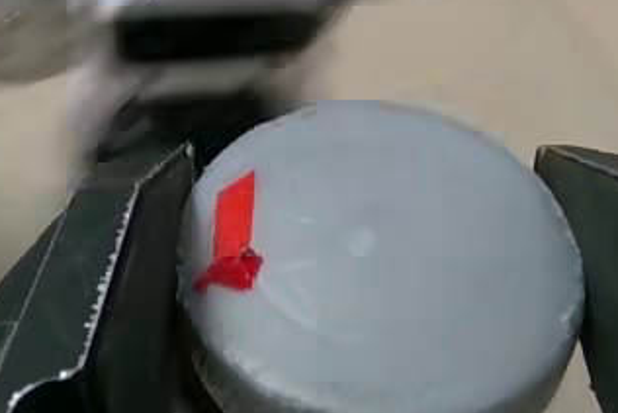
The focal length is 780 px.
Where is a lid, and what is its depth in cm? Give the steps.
Location: (376, 306)
Edge pixels: (178, 270), (581, 307)
Apparent size = √((581 - 178)² + (307 - 270)²) = 405 px
True size ≈ 4.3 cm
Depth = focal length × true size / apparent size = 780 × 4.3 / 405 = 8.3 cm
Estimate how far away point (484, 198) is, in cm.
8.9
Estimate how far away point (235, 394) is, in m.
0.08
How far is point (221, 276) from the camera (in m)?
0.08
